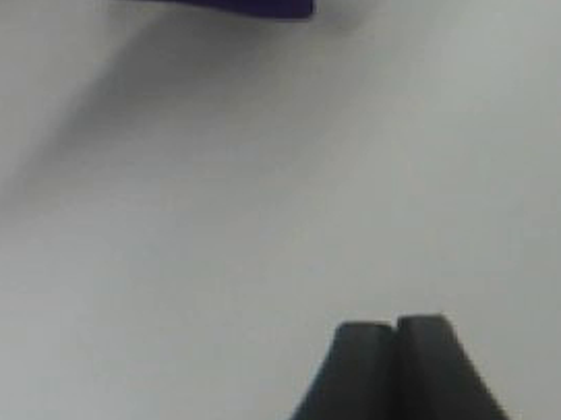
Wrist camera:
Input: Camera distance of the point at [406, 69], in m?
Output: about 0.485 m
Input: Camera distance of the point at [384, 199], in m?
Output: about 0.461 m
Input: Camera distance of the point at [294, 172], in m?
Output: about 0.467 m
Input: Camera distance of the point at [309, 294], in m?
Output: about 0.446 m
